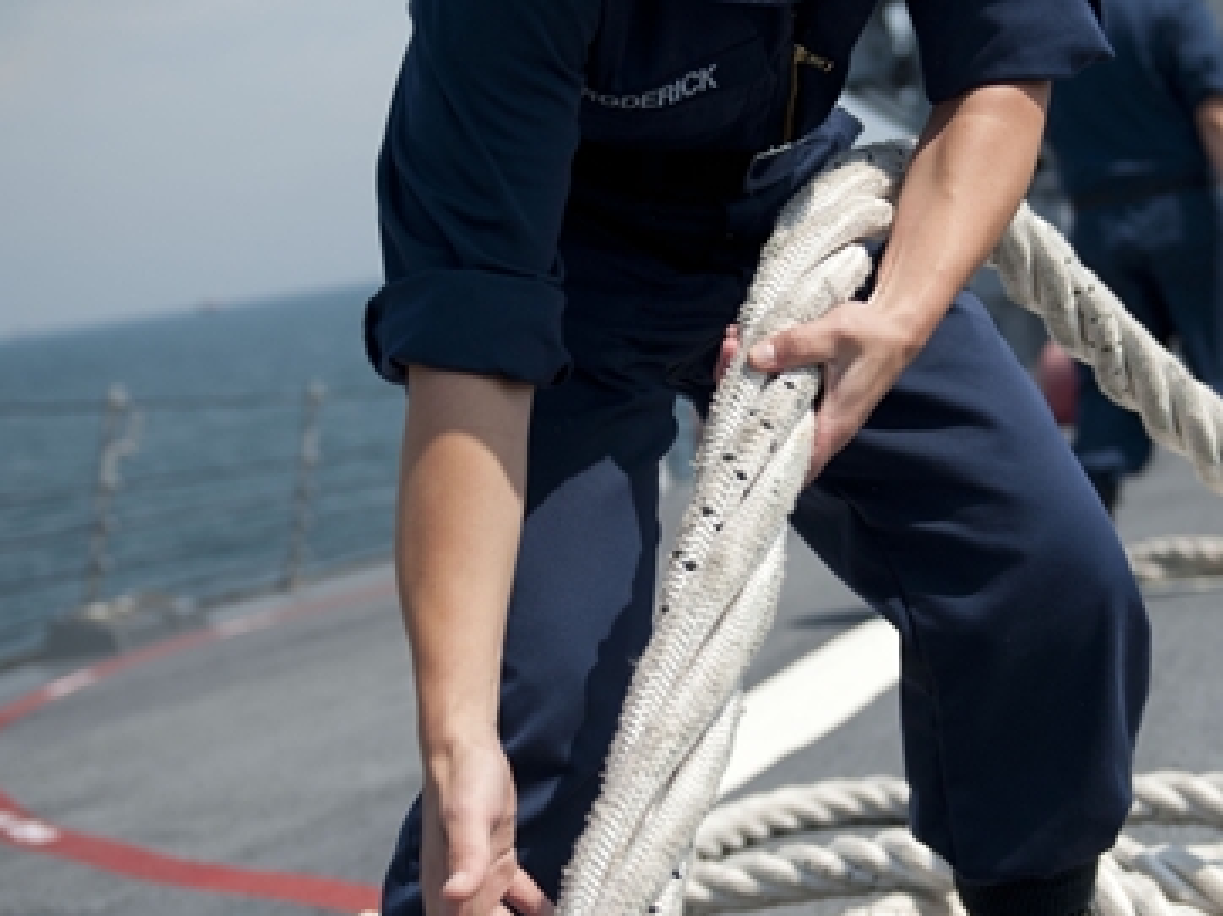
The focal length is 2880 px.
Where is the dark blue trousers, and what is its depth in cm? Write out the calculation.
Position in the image: (886, 528)
Edge pixels: (407, 819), (1096, 501)
Apparent span = √((1096 - 407)² + (819 - 501)²) = 759 px
Real span ≈ 53.7 cm
Distance from the camera = focal length · real span / apparent span = 2880 · 53.7 / 759 = 203.8 cm
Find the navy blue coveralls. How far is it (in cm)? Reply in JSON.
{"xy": [670, 204], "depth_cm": 202.7}
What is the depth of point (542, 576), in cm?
193.4
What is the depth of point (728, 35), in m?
1.912
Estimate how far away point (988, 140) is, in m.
1.936
